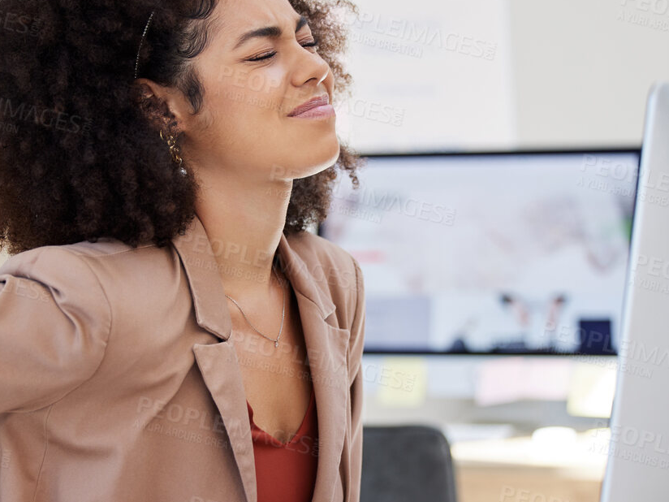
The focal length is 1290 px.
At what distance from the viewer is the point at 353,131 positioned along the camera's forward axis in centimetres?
382

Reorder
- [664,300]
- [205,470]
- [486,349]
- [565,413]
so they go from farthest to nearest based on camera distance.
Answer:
[565,413]
[486,349]
[205,470]
[664,300]

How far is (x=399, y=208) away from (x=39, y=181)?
1513 mm

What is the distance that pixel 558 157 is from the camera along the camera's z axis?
286 centimetres

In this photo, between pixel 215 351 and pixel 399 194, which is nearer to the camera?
pixel 215 351

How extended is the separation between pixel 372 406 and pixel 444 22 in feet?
3.76

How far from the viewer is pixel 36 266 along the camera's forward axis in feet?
4.40

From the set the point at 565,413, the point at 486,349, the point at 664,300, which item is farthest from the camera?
the point at 565,413

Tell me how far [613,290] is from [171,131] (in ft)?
5.07

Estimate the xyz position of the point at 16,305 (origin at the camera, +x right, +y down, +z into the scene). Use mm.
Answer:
(-317, 54, 1274)

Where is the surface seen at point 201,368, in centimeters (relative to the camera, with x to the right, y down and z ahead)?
(-14, 12, 135)

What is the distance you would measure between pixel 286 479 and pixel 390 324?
1.49 metres

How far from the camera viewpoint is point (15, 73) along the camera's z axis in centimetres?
154

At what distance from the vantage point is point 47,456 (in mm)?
1346

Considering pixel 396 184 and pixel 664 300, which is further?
pixel 396 184

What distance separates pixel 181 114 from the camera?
5.09 feet

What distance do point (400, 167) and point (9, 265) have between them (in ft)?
5.46

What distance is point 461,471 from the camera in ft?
9.66

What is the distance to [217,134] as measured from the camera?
152cm

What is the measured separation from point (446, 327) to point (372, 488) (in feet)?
2.85

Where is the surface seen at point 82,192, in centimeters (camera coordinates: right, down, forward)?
(-30, -7, 150)

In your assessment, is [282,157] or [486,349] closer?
[282,157]

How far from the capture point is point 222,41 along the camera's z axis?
1.54 m
